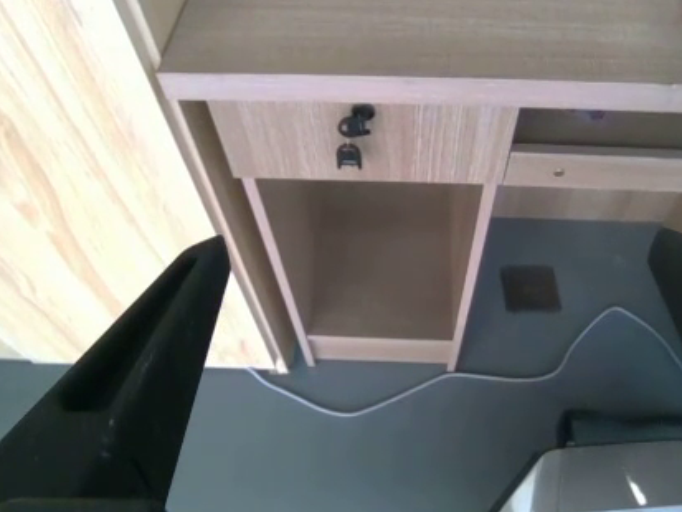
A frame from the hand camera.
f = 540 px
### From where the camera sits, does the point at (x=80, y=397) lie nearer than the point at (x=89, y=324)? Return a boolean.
true

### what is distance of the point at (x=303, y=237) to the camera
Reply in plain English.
35.7 in or so.

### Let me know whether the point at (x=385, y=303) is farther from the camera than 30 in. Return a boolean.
true

